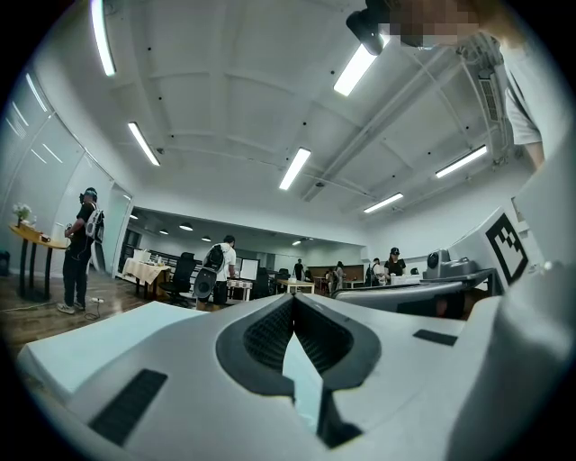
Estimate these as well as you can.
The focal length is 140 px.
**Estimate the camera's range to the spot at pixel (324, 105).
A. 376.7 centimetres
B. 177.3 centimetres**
B

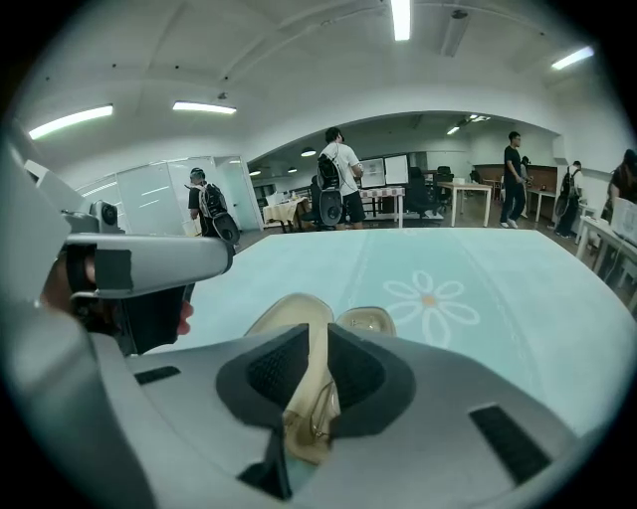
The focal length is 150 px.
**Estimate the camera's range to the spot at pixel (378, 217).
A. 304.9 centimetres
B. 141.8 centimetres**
A

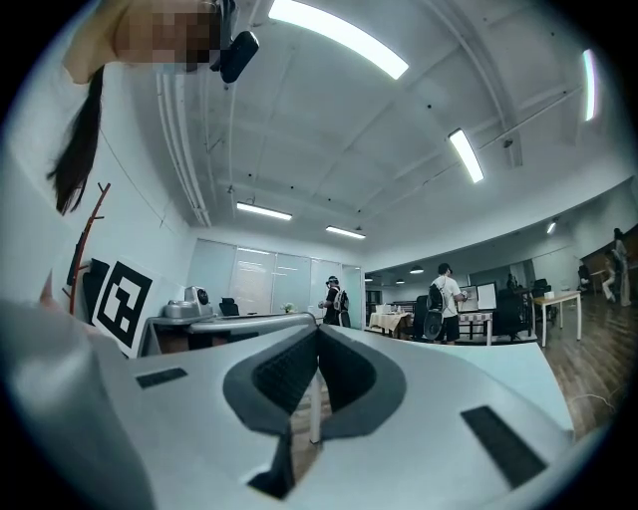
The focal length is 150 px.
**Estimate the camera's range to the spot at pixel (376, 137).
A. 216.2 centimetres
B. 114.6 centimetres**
A

